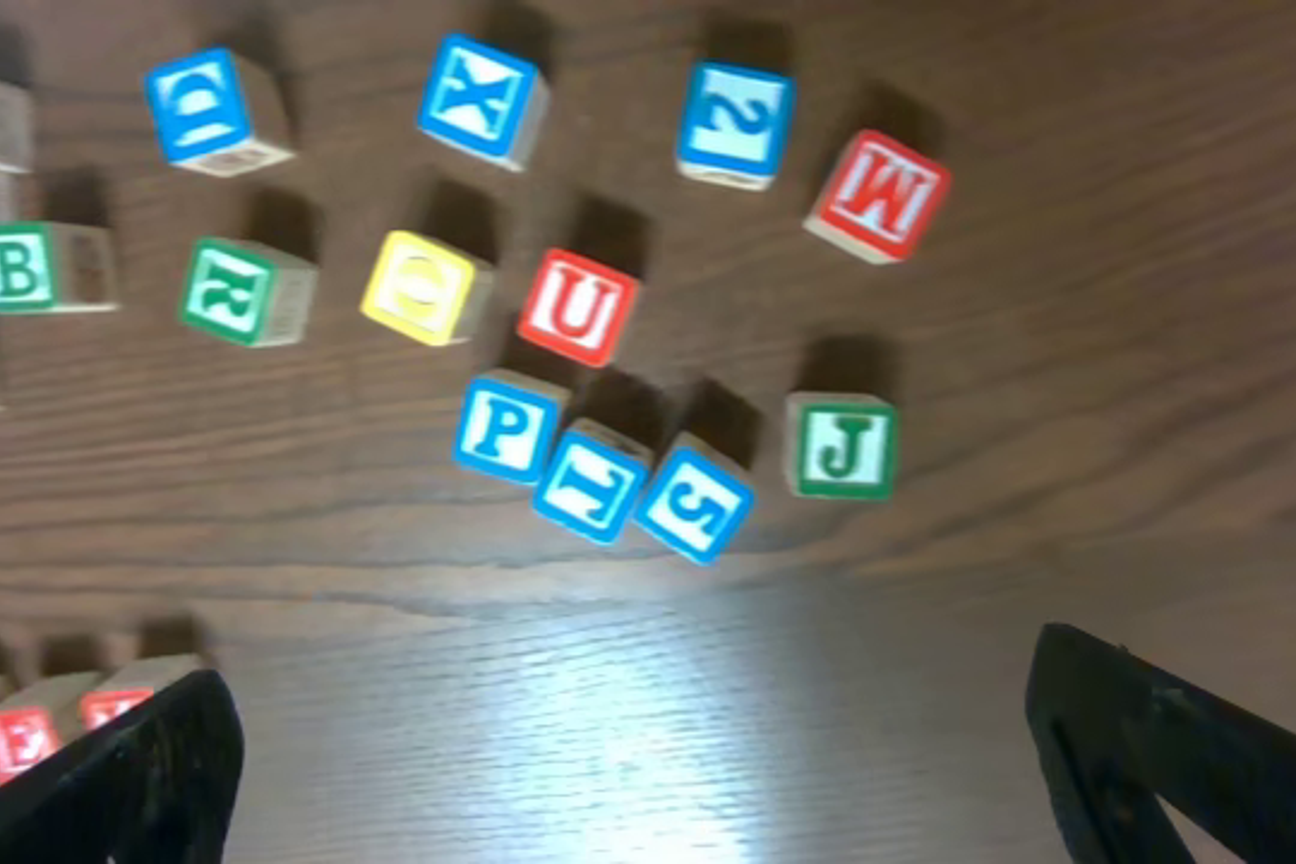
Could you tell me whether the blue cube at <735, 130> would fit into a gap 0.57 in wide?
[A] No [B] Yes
A
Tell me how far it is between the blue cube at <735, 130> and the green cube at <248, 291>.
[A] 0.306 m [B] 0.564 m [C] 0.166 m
C
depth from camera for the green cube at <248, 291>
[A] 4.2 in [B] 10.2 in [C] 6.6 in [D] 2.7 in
B
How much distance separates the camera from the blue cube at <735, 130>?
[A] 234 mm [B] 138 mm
A
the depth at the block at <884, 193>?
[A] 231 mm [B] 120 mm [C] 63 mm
A
